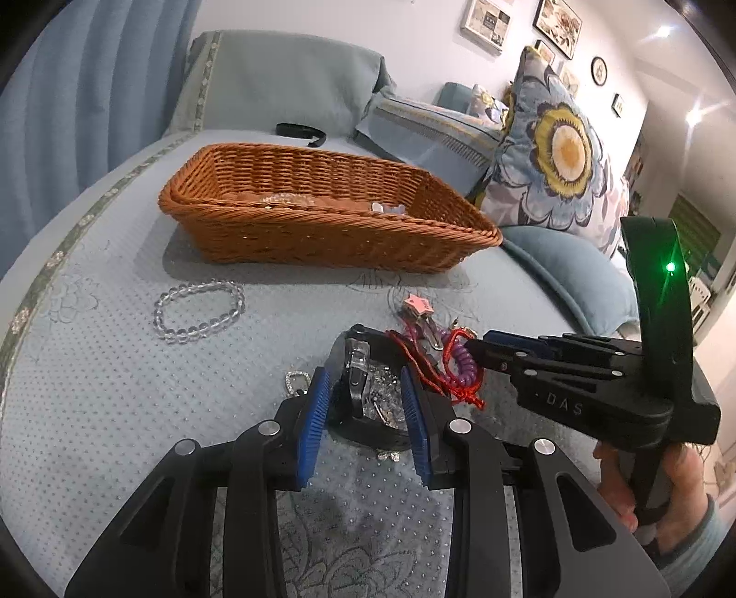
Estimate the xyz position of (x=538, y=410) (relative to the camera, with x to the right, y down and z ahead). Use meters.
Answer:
(0.080, 0.050, 0.108)

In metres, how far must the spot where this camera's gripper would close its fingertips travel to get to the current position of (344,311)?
0.08

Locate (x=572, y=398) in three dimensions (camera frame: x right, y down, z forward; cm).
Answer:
(9.0, 4.1, 9.5)

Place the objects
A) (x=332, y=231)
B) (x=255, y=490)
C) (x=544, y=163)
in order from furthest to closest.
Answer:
(x=544, y=163) → (x=332, y=231) → (x=255, y=490)

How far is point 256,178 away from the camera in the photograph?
11.40 inches

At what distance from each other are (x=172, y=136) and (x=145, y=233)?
0.78 metres

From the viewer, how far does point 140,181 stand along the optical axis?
0.30 m

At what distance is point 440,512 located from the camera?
109 mm

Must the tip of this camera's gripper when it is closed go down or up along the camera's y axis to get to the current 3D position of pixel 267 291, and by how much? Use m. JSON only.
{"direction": "up", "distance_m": 0.044}

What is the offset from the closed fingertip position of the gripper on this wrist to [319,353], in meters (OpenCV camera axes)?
(-0.029, -0.005, 0.036)

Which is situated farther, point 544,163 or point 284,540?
point 544,163

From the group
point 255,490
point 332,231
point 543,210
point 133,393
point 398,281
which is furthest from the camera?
point 543,210

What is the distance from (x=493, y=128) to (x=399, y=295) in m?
0.57

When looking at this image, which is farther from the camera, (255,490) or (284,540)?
(284,540)

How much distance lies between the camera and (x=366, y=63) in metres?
0.86

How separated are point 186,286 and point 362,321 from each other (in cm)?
13.1

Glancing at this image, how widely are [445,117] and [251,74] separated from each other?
74.1 cm

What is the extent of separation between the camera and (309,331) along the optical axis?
178 mm

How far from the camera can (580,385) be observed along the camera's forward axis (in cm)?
10.1

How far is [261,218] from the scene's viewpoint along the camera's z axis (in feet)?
0.51

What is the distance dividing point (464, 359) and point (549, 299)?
0.28m

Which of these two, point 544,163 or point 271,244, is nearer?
point 271,244

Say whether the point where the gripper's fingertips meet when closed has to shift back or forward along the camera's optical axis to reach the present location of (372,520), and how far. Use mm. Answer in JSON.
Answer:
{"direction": "back", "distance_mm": 29}

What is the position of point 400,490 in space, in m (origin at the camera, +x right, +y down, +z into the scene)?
(0.016, 0.090, 0.115)

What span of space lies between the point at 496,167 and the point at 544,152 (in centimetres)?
9.7

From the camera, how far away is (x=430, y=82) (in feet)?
3.57

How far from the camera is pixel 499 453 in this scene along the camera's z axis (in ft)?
0.21
